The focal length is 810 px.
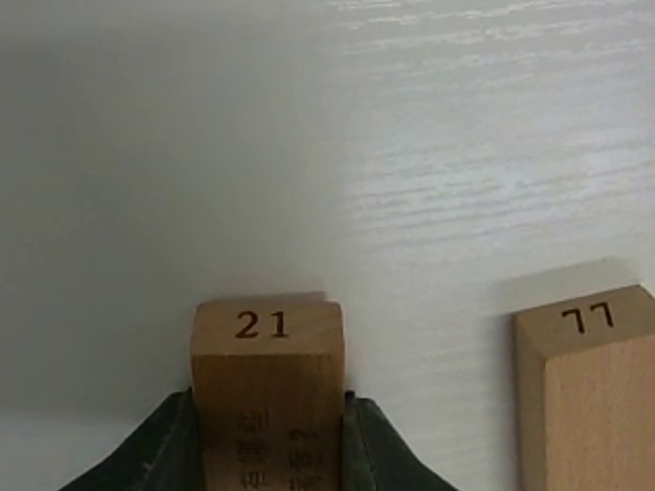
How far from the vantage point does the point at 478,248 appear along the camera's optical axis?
0.140m

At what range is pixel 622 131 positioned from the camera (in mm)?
133

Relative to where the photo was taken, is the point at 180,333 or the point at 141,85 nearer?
the point at 141,85

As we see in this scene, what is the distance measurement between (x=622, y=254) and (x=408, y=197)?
4.2cm

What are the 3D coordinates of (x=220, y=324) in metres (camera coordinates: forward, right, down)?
(0.131, -0.017, 0.013)

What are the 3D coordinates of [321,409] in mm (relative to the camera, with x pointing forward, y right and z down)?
(127, -1, 26)

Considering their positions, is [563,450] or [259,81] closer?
[259,81]

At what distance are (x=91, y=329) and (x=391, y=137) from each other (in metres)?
0.059

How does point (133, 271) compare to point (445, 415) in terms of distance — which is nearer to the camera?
point (133, 271)

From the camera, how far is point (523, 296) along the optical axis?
0.146m

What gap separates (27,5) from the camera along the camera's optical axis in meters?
0.110

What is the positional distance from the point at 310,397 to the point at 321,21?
0.184 ft

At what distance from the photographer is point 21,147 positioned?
0.119 m

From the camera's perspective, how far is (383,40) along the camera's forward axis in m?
0.120

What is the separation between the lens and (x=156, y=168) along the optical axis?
0.124 meters

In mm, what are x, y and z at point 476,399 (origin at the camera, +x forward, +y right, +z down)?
(157, 29, 30)

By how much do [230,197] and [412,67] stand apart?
0.034 metres

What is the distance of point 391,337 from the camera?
146mm

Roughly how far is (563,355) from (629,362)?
0.013 m

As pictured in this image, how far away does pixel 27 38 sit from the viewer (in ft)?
0.368

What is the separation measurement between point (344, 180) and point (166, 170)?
28 mm
